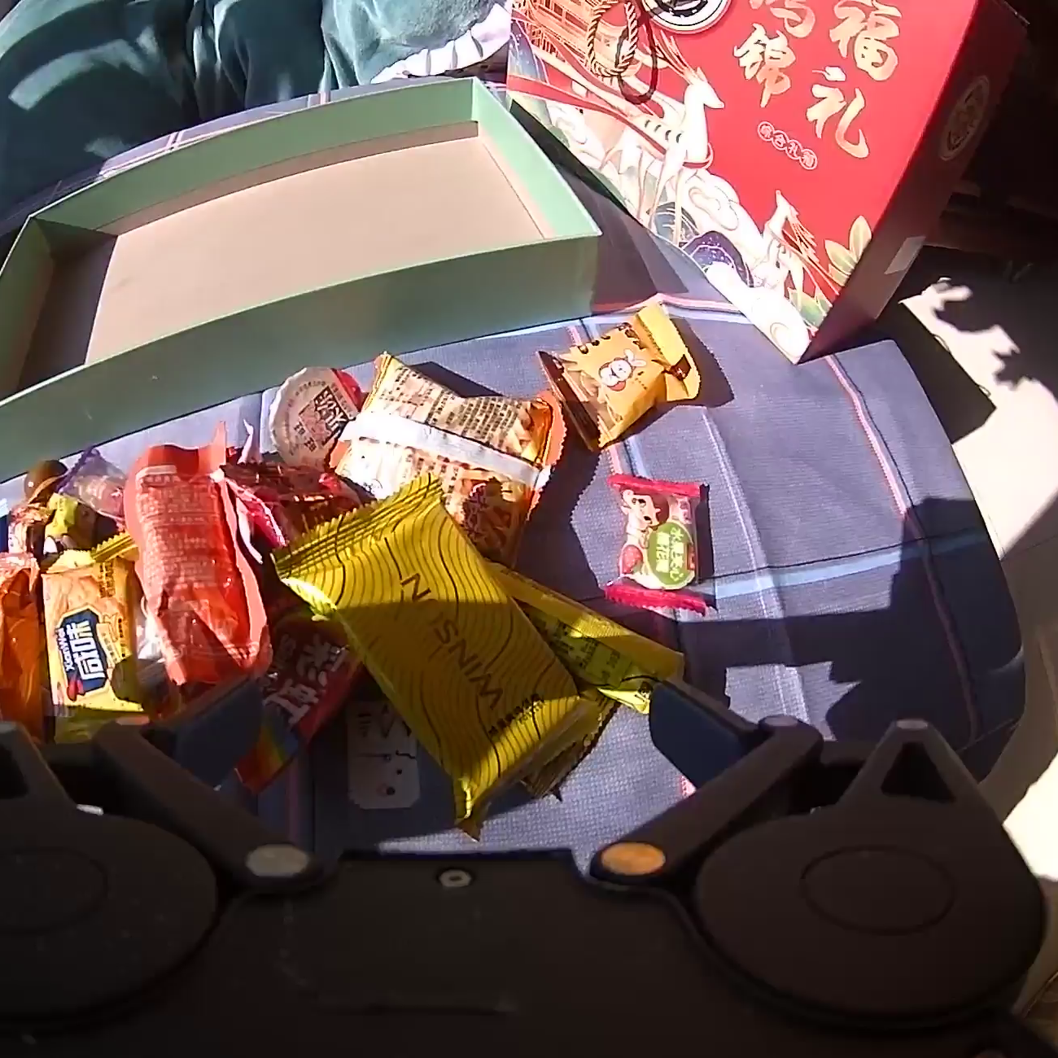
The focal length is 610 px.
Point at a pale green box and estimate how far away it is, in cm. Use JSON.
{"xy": [1, 424], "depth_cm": 26.1}
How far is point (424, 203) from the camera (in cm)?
37.5
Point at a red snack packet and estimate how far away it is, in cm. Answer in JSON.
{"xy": [656, 560], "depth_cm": 23.7}
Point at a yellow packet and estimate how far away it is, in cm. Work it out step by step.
Pixel: (466, 670)
Edges: (347, 514), (529, 766)
Apparent size = sqrt((529 - 347)^2 + (766 - 514)^2) = 311 px
Real size: about 10.7 cm
Distance from the camera = focal length * real size / apparent size = 610 * 10.7 / 311 = 21.0 cm
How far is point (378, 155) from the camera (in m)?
0.41
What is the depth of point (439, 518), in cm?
21.6
